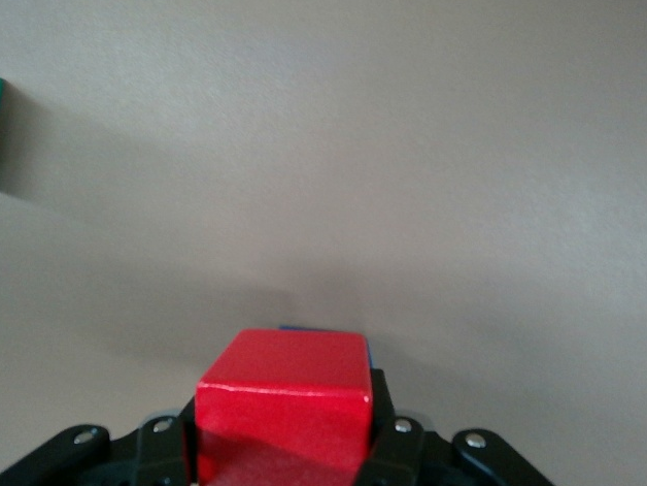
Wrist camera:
Query: How far off is the spot at pixel (477, 274) from whoever took this picture?
(1) 6.0 centimeters
(2) 41.2 centimeters
(3) 11.4 centimeters
(4) 21.7 centimeters
Result: 4
Query: What's the distance between the spot at pixel (57, 179) and the spot at pixel (477, 274)?
(1) 15.4 centimeters
(2) 23.3 centimeters
Result: 2
Query: How far does the spot at pixel (57, 179) lie from the point of view of this shot?
(1) 14.0 centimeters
(2) 21.4 centimeters
(3) 6.0 centimeters
(4) 9.2 centimeters
Result: 2
Query: How far from the camera would you say the spot at pixel (226, 466) is?
(1) 37.7 centimeters
(2) 25.7 centimeters
(3) 17.5 centimeters
(4) 11.9 centimeters
Result: 4
